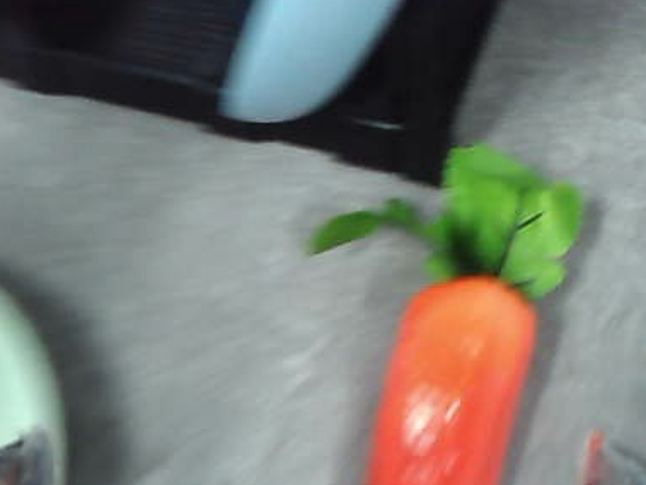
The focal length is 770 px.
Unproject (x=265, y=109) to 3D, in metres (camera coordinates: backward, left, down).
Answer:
(-0.232, 0.017, -0.039)

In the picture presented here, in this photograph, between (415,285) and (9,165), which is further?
(9,165)

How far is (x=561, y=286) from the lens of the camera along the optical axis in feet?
0.81

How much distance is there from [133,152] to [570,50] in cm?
17.0

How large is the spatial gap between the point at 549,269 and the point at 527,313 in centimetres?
2.3

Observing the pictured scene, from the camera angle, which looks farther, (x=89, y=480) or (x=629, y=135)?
(x=629, y=135)

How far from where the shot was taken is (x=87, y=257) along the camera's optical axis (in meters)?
0.28

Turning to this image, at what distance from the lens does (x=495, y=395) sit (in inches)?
7.95

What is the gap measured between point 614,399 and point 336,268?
98 mm

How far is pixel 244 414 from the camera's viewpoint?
0.24 m

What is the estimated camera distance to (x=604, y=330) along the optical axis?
0.24 m

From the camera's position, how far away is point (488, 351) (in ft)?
0.67

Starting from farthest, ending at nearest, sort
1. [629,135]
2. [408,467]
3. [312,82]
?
[629,135]
[312,82]
[408,467]

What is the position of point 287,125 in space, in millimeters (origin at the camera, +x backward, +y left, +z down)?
(-283, 13, -42)

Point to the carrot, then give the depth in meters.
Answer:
(445, 462), 0.195 meters

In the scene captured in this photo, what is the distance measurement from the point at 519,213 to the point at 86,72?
17.9 cm

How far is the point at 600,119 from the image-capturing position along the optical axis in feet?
0.90

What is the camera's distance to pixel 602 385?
0.23 metres
